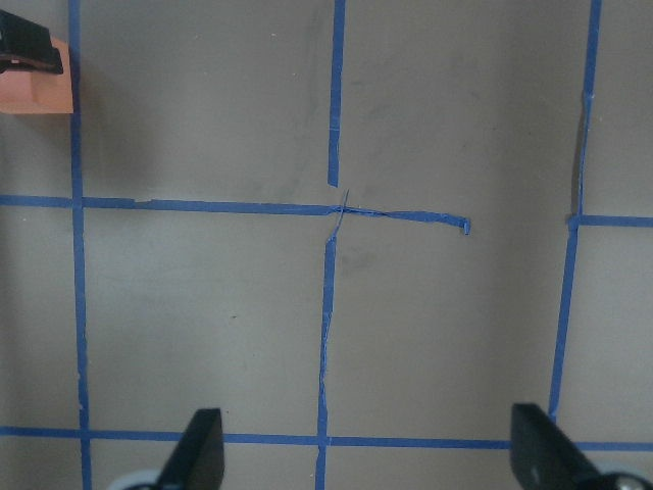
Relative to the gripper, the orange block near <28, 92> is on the left.
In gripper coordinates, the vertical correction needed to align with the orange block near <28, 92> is 15.9 cm up.
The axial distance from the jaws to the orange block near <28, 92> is 23.7 cm.
